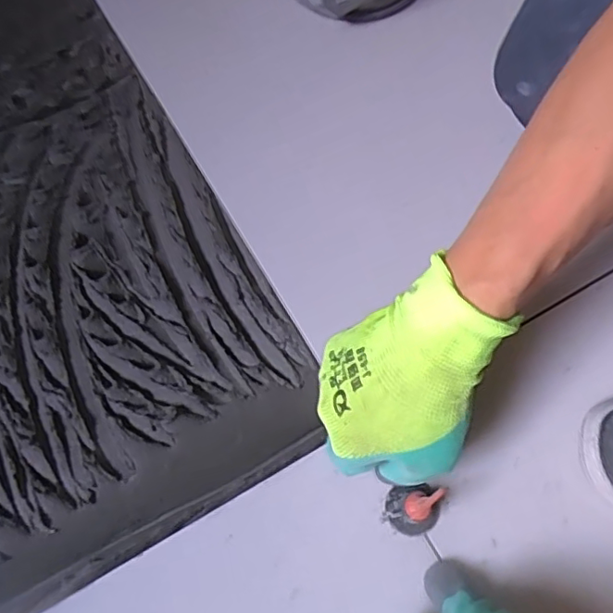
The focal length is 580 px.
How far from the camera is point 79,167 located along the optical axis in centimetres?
46.9

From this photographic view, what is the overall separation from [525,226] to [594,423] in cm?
18.3

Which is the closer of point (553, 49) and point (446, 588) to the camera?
point (446, 588)

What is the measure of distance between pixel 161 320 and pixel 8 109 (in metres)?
0.23

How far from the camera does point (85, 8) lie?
520 millimetres

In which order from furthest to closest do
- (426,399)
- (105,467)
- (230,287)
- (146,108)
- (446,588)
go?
(146,108) > (230,287) > (105,467) > (446,588) > (426,399)

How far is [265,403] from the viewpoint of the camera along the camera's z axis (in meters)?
0.41

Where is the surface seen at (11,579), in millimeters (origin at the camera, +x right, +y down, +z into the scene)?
(-187, 173, 369)

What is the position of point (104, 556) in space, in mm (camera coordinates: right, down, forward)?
(-134, 165, 383)

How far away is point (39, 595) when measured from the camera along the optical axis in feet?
1.22

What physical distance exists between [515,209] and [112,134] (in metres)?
0.34

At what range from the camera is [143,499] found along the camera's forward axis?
1.275 feet

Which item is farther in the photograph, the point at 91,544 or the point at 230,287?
the point at 230,287

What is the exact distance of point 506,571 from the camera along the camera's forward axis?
1.202 ft

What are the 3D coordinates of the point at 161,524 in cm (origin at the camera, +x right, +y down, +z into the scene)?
(-9.9, 14.9, 39.6)

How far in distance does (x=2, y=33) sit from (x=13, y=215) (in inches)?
7.04

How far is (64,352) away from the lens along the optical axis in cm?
41.5

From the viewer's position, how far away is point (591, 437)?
0.38 m

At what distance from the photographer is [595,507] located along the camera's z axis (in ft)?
1.25

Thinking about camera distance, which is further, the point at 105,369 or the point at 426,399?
the point at 105,369

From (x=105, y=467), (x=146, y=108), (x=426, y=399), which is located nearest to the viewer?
(x=426, y=399)

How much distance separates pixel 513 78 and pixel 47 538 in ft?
1.51

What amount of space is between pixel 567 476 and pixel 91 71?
49.7cm
